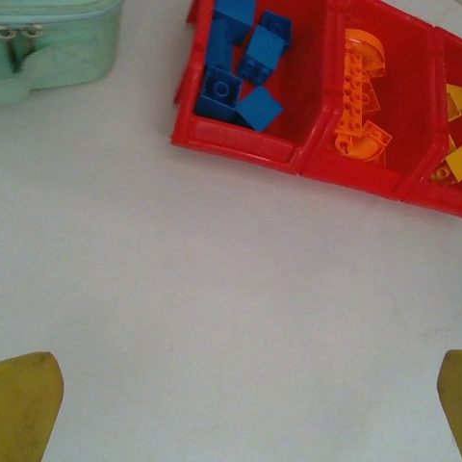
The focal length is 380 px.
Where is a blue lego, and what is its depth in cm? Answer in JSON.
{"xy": [258, 110], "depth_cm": 33.7}
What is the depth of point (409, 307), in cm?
39.8
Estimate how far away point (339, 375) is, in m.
0.35
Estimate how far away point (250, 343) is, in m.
0.33
